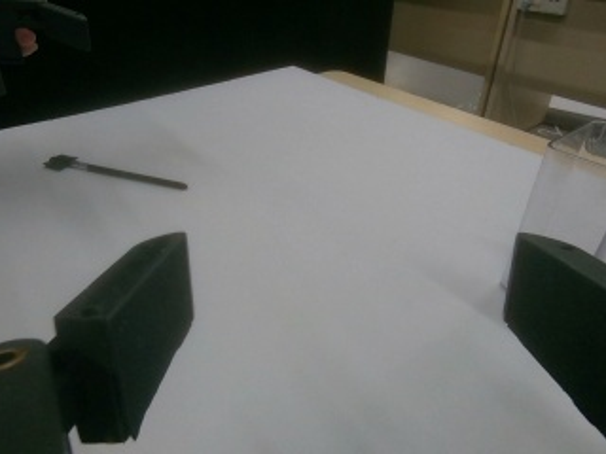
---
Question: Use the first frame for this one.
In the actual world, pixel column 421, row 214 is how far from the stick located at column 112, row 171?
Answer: approximately 29.1 cm

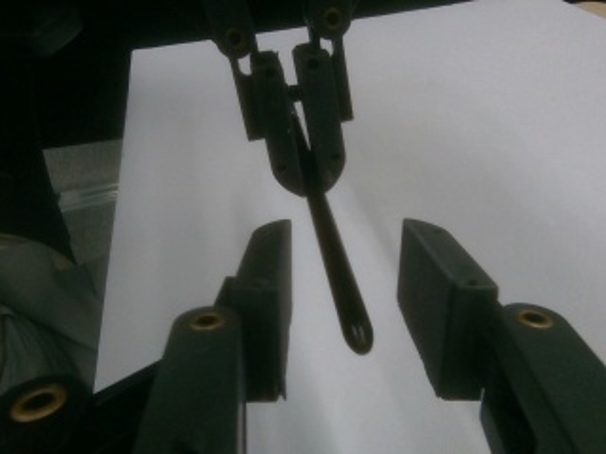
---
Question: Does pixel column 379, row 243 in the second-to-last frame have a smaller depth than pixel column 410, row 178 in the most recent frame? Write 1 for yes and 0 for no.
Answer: 0

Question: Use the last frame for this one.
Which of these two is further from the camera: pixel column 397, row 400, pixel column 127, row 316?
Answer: pixel column 127, row 316

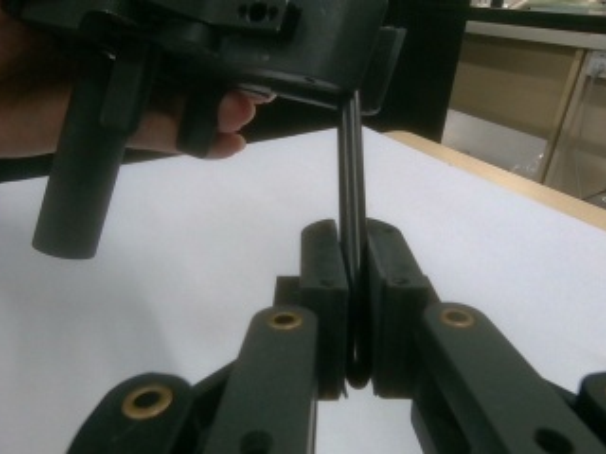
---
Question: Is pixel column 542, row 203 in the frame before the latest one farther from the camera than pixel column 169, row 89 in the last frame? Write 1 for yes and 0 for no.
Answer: 1

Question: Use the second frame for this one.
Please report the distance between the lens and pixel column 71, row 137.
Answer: approximately 122.3 cm

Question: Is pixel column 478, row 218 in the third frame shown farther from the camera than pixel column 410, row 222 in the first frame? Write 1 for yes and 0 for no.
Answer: 1

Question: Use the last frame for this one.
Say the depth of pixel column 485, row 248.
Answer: approximately 35.9 cm

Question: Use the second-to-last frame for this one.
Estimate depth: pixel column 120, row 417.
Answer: approximately 6.4 cm

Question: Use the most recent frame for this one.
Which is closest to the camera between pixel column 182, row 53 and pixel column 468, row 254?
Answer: pixel column 182, row 53

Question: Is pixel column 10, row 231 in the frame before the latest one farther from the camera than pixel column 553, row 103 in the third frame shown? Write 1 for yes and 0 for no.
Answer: 0

